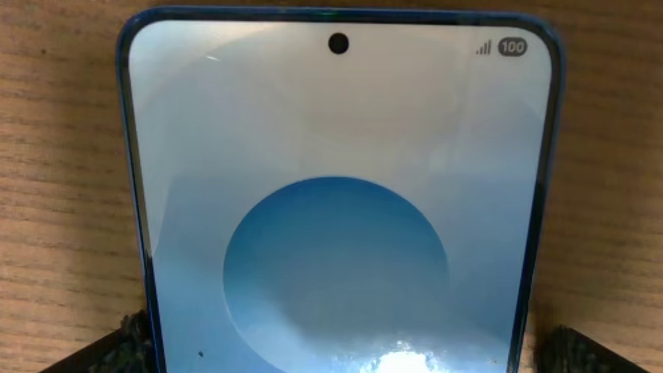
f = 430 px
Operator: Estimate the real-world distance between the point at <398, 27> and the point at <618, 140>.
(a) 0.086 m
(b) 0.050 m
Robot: (b)
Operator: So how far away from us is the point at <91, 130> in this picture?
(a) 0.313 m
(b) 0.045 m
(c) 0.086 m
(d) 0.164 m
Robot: (c)
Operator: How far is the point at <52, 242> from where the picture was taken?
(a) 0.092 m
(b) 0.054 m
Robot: (a)
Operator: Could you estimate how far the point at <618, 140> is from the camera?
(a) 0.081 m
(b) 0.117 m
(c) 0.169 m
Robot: (a)
